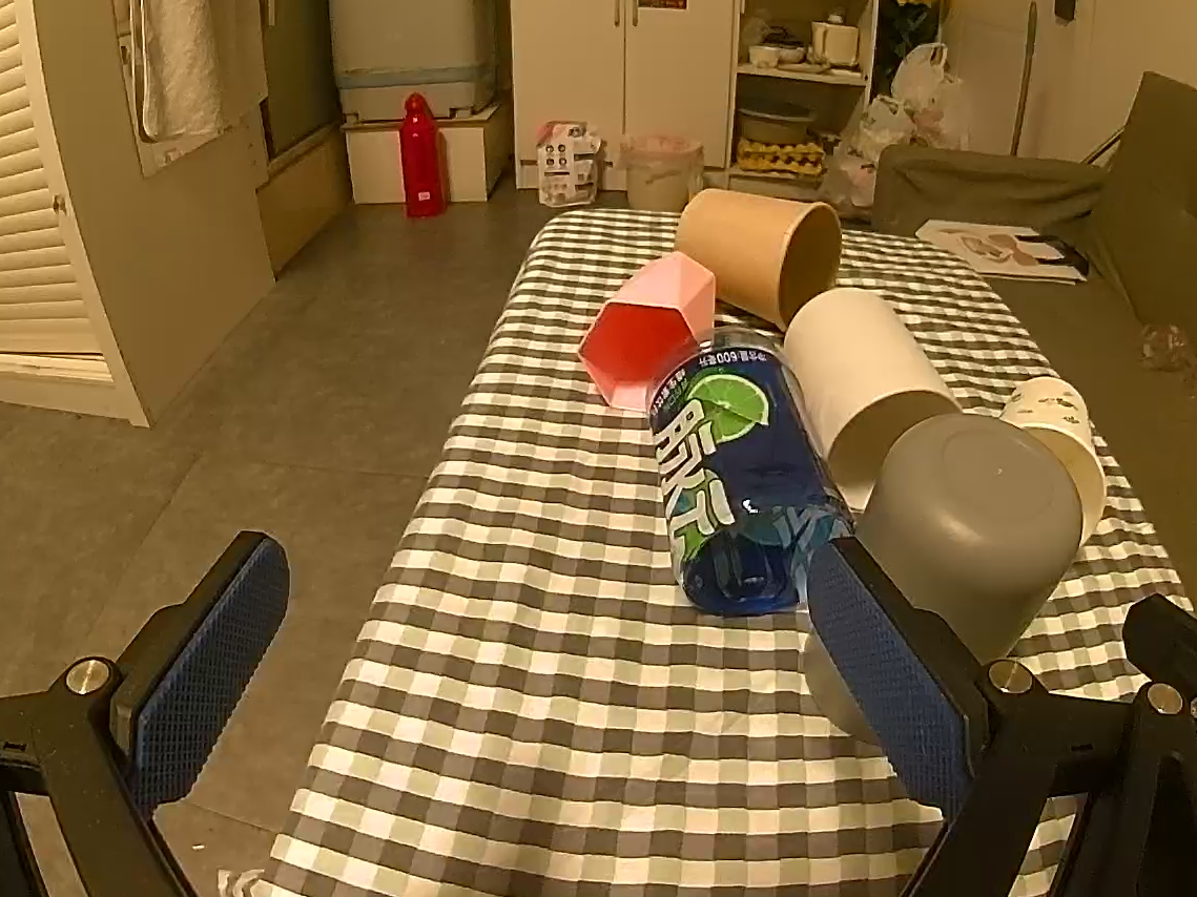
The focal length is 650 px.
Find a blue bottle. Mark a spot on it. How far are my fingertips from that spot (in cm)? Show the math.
Where the fingertips would meet: pixel (544, 526), depth ≈ 13.1 cm
Blue bottle: pixel (754, 503), depth ≈ 19.9 cm
Forward = object depth - fingertip depth = 19.9 - 13.1 = 6.8 cm
Right of the fingertips ≈ 6.8 cm
Down from the fingertips ≈ 1.2 cm
Straight-line distance = √(forward² + right² + down²) = √(6.8² + 6.8² + 1.2²) = 9.7 cm
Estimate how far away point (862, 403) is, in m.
0.243
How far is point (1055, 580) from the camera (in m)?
0.127
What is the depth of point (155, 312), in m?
1.123
